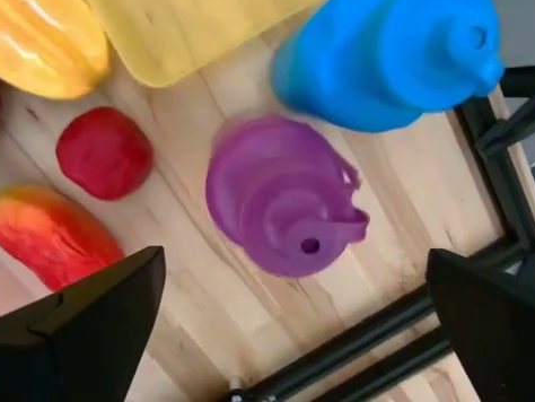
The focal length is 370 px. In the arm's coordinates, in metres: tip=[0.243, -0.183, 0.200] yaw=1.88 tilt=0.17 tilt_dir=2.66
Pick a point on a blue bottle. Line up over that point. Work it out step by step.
Blue bottle: pixel (386, 57)
Spot straight below the gripper: (267, 210)
Offset right in the picture ~ 0.037 m
Offset up in the picture ~ 0.063 m
Picture right, in the arm's axes = (cos(yaw), sin(yaw)) = (cos(1.88), sin(1.88)) = (-0.304, 0.953)
Picture up, in the arm's axes = (-sin(yaw), cos(yaw)) = (-0.953, -0.304)
Move = offset right * picture right + offset up * picture up = 0.037 * (-0.304, 0.953) + 0.063 * (-0.953, -0.304) = (-0.071, 0.016) m
Goal = tip + move = (0.243, -0.183) + (-0.071, 0.016) = (0.172, -0.167) m
Length of the move = sqrt((-0.071)**2 + 0.016**2) = 0.073 m
Lined up to begin with (within 0.02 m)? 0.073 >= 0.02, so no
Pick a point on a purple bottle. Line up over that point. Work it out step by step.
Purple bottle: pixel (284, 210)
Spot straight below the gripper: (267, 210)
Offset right in the picture ~ 0.008 m
Offset up in the picture ~ -0.001 m
Picture right, in the arm's axes = (cos(yaw), sin(yaw)) = (cos(1.88), sin(1.88)) = (-0.304, 0.953)
Picture up, in the arm's axes = (-sin(yaw), cos(yaw)) = (-0.953, -0.304)
Move = offset right * picture right + offset up * picture up = 0.008 * (-0.304, 0.953) + (-0.001) * (-0.953, -0.304) = (-0.001, 0.008) m
Goal = tip + move = (0.243, -0.183) + (-0.001, 0.008) = (0.242, -0.175) m
Length of the move = sqrt((-0.001)**2 + 0.008**2) = 0.008 m
Lined up to begin with (within 0.02 m)? 0.008 < 0.02, so yes
